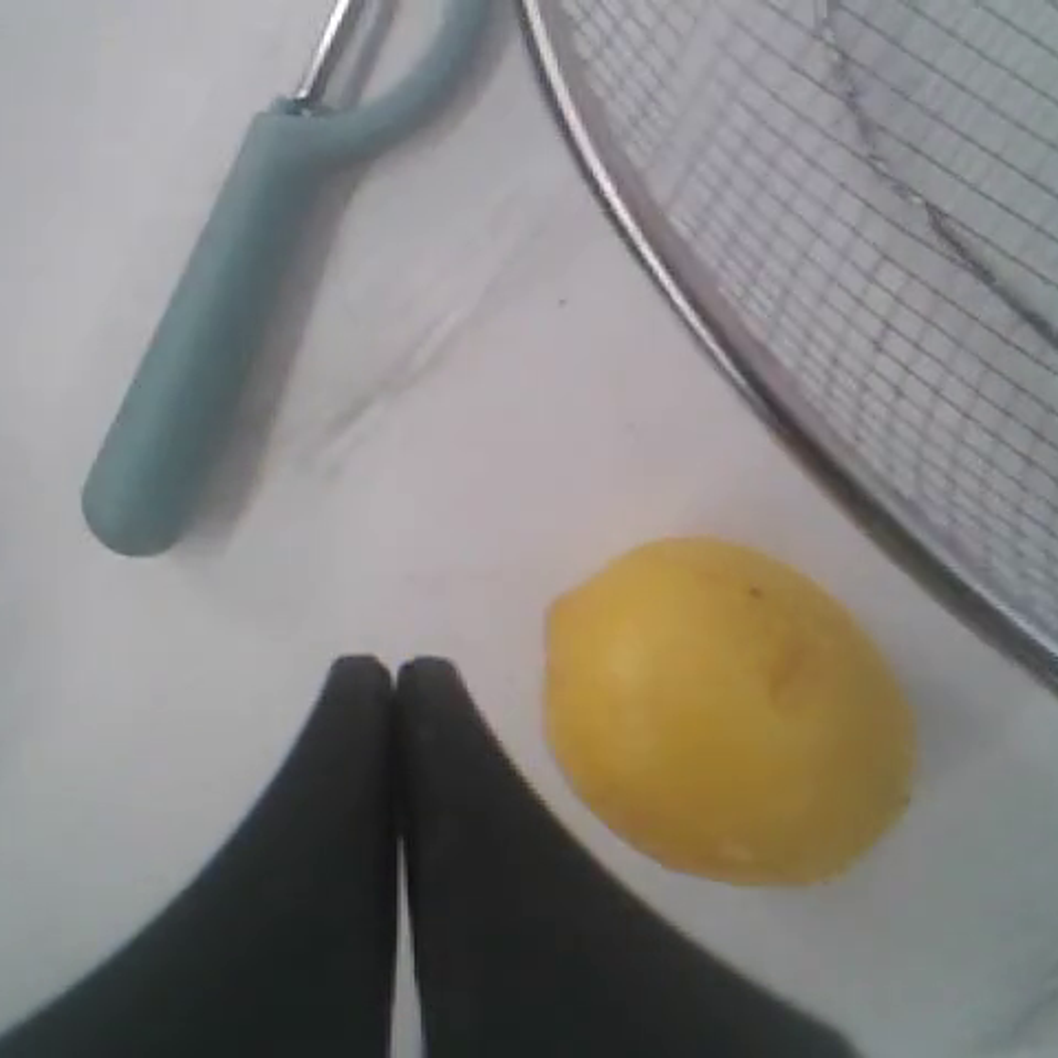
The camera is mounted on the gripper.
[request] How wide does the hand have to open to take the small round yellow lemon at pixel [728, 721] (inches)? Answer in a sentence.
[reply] The breadth of the small round yellow lemon at pixel [728, 721] is about 2.1 in.
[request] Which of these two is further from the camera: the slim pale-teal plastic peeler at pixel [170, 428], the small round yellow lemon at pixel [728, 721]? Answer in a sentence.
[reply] In this photo, of the slim pale-teal plastic peeler at pixel [170, 428] and the small round yellow lemon at pixel [728, 721], the more distant one is the slim pale-teal plastic peeler.
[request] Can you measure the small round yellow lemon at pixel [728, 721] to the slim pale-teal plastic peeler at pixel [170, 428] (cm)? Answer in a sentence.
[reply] A string stretched from the small round yellow lemon at pixel [728, 721] to the slim pale-teal plastic peeler at pixel [170, 428] would measure 12.1 cm.
